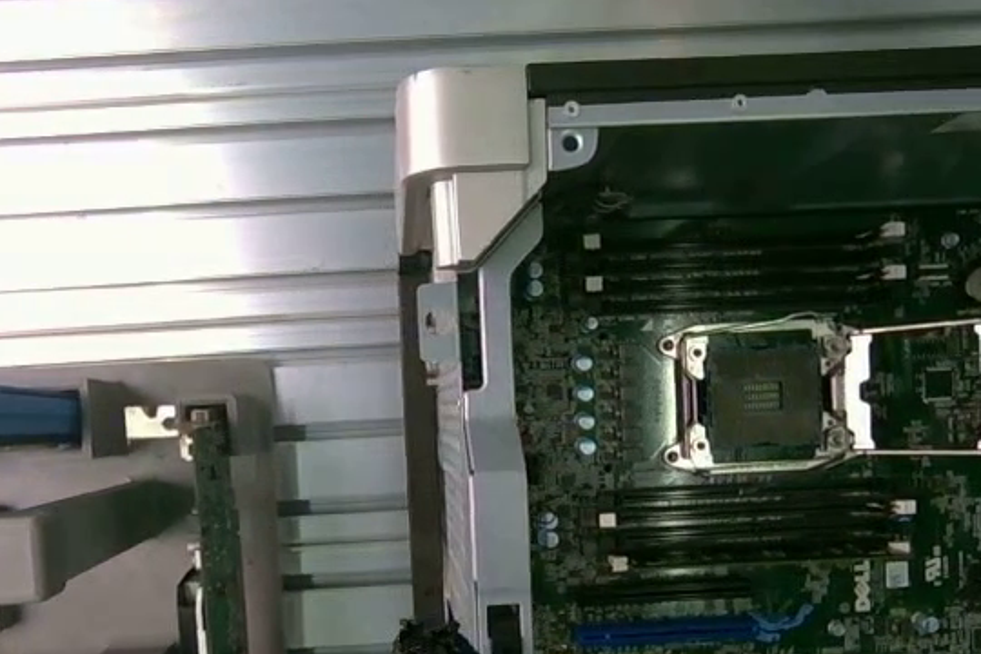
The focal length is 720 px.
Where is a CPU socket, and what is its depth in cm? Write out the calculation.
Position in the image: (756, 386)
Edges: (678, 397), (841, 392)
Size in the image = √((841 − 678)² + (397 − 392)²) = 163 px
Real size ≈ 8.1 cm
Depth = focal length × real size / size in the image = 720 × 8.1 / 163 = 35.8 cm
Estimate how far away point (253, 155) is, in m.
0.373
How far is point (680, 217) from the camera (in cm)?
35.1
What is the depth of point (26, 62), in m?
0.373
